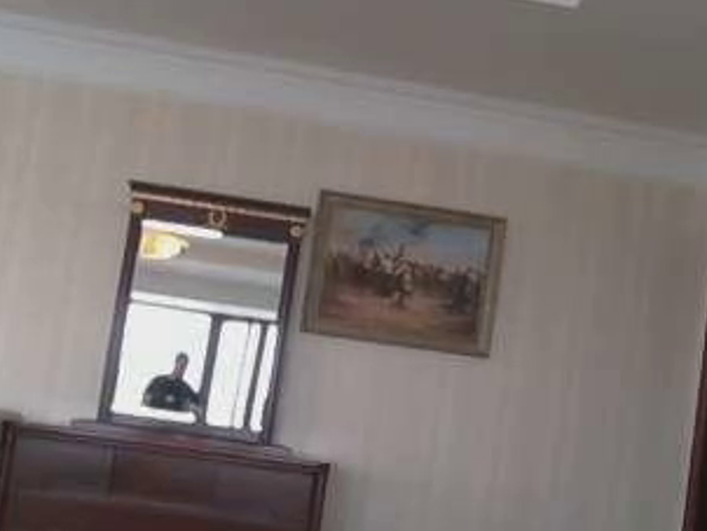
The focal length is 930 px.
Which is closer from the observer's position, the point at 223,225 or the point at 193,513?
the point at 193,513

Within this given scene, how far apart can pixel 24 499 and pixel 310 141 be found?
1.780 metres

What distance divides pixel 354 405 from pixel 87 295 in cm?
114.6

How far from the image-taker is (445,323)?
12.461 feet

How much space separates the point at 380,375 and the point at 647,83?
1.535 metres

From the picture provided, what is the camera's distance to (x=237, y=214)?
3.750 m

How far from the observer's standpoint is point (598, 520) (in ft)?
12.143

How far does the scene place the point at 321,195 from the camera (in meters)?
3.845

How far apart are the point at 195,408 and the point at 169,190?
86.4 centimetres

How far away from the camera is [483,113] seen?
396.6 centimetres

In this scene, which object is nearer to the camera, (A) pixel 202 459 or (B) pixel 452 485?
(A) pixel 202 459

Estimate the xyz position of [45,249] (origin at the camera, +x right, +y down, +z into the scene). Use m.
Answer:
(-1.215, -0.057, 3.745)

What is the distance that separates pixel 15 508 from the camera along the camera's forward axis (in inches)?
123.40

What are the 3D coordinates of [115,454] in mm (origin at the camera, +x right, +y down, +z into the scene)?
(-820, 659, 3187)

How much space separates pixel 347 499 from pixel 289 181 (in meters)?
1.318

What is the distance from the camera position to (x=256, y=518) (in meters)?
3.178

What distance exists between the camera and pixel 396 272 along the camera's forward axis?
3.819 m

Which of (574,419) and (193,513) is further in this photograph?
(574,419)

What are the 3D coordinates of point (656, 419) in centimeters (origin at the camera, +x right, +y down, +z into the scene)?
(127.8, 65.0, 379.3)

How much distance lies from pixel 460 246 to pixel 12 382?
6.115 ft

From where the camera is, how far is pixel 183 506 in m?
3.167
